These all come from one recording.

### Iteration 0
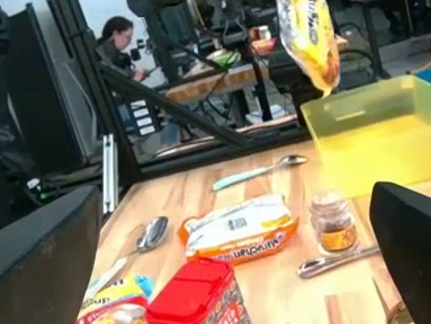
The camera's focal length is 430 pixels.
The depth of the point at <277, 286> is 41.8 centimetres.
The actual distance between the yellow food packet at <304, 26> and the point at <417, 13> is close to 398.6 centimetres.

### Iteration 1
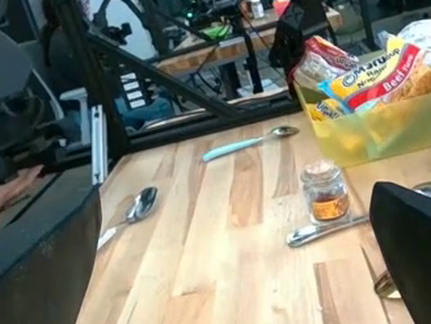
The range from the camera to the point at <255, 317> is 34.8 centimetres.
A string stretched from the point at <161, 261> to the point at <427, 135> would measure 33.4 centimetres.
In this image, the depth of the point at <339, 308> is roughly 33.1 centimetres.

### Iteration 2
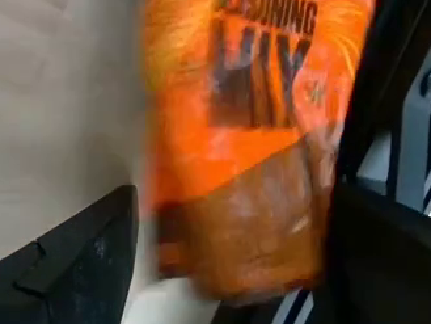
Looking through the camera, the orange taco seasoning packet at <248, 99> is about 8.6 centimetres away.
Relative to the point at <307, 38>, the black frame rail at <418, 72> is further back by 3.5 centimetres.
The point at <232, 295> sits 9.6 centimetres from the camera.
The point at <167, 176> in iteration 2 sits 9.1 centimetres from the camera.
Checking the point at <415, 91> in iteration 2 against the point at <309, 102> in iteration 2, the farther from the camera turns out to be the point at <415, 91> in iteration 2.
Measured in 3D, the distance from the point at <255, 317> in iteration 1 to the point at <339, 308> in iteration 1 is 6.5 centimetres.
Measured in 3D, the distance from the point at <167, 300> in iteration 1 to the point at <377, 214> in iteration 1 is 32.4 centimetres.
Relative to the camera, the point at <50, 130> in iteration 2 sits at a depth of 9.7 centimetres.
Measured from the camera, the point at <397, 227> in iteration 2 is 8.1 centimetres away.
